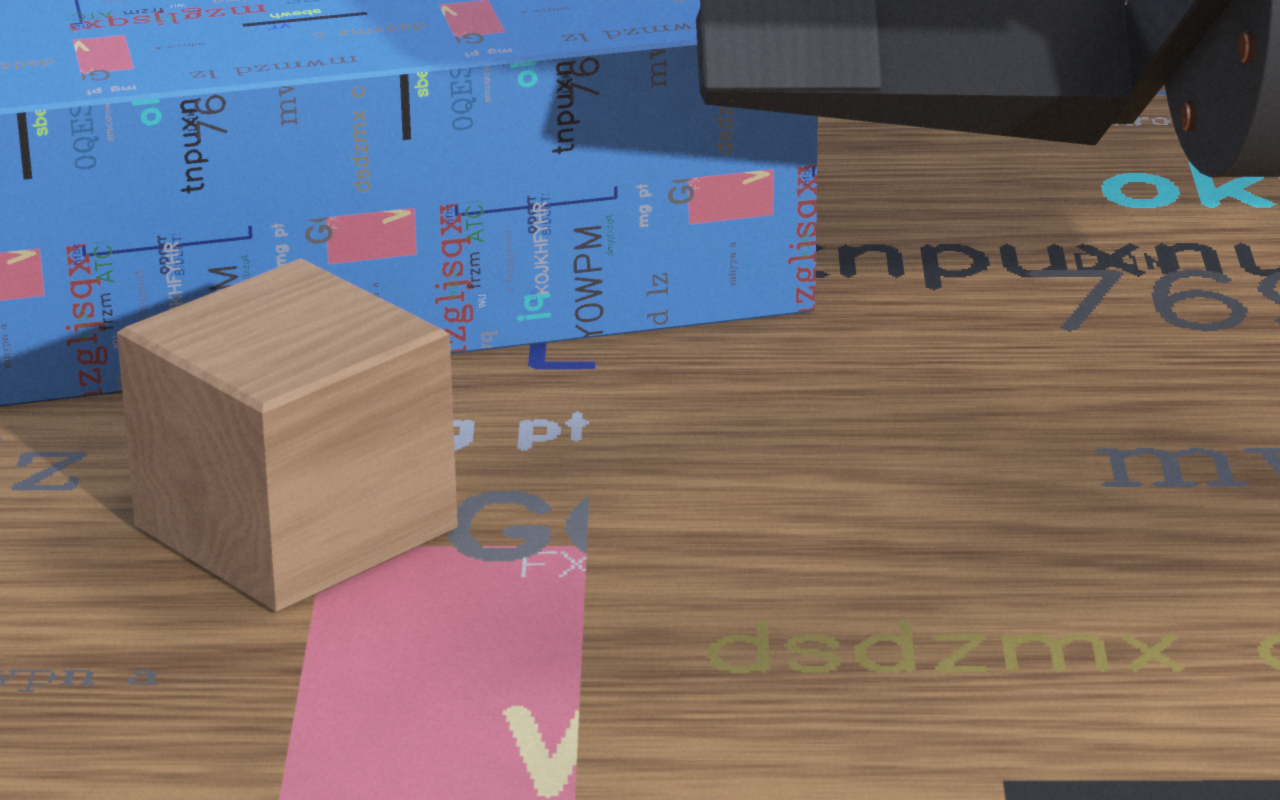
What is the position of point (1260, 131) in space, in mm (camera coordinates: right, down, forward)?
(99, -43, 553)

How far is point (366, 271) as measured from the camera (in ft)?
2.123

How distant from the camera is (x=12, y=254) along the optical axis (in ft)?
2.063

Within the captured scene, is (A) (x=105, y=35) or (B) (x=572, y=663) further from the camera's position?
(A) (x=105, y=35)

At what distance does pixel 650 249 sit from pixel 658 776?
0.151 metres

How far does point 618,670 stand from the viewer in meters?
0.562

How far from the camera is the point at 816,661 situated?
1.850 feet

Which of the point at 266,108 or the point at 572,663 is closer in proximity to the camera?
the point at 572,663

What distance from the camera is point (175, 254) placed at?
2.088 ft

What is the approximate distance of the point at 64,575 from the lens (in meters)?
0.590

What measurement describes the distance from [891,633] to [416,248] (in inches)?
5.18

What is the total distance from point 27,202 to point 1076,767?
0.220 metres

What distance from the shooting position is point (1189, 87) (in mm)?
585

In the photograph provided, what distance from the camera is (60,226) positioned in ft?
2.062

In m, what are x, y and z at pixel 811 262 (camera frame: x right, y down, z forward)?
(0.033, -0.027, 0.668)

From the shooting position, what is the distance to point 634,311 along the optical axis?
2.180ft

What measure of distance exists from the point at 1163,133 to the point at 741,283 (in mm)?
129

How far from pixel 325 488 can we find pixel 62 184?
0.296 feet

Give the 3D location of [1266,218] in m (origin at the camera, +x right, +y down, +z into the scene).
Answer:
(0.129, -0.037, 0.710)

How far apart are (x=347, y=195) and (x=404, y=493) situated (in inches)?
2.96
